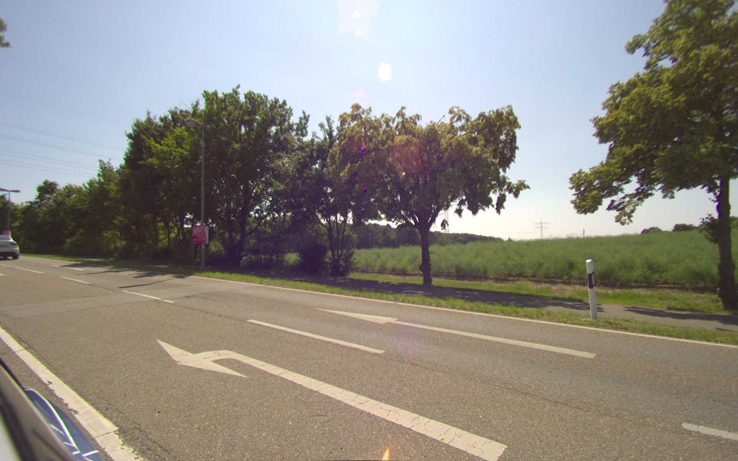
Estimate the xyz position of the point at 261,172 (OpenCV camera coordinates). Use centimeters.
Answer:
(-671, -363, 2536)

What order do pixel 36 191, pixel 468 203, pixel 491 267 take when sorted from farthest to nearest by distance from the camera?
pixel 36 191, pixel 491 267, pixel 468 203

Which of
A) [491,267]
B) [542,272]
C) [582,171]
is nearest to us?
[582,171]

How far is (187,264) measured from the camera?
26.4m

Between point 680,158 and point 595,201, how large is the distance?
252cm

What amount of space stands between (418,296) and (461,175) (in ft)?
13.7

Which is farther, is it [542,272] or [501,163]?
[542,272]

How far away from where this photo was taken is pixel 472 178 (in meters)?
13.0

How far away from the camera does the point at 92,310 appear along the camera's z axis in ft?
26.3

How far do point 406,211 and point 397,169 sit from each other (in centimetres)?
168

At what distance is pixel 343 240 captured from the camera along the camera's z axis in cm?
2024

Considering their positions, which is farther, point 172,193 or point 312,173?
point 172,193

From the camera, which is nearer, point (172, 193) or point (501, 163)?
point (501, 163)

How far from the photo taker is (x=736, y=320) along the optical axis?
812cm

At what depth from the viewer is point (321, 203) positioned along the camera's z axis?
57.9 ft

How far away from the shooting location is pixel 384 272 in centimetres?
2783

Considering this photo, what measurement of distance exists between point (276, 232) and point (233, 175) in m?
4.24

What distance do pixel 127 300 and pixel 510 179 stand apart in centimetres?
1457

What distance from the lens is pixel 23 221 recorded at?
4981 cm

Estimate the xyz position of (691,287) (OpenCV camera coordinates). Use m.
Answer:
(13.73, 2.37, 16.04)

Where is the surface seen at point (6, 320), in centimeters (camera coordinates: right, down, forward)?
(-658, 165, 708)

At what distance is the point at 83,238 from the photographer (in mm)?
44326

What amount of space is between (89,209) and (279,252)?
25.6 metres
